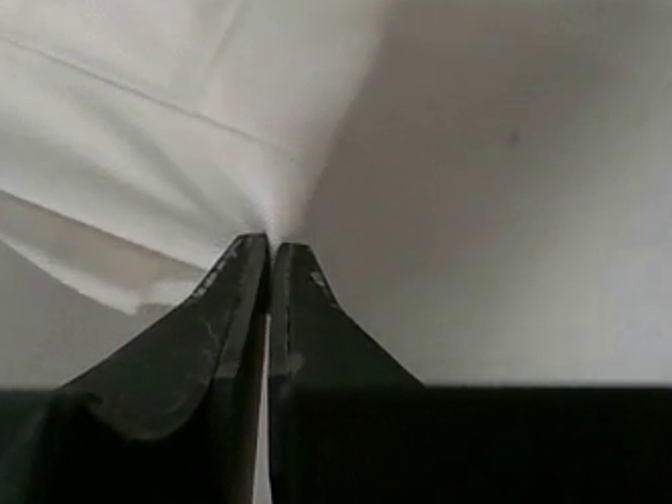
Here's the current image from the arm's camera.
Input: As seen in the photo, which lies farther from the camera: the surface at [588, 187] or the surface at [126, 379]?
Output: My answer is the surface at [588, 187].
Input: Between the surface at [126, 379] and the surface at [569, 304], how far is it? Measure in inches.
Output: Estimated: 15.1 in.
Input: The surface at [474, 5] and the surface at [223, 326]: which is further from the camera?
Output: The surface at [474, 5] is deeper.
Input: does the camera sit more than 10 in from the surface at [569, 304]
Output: yes
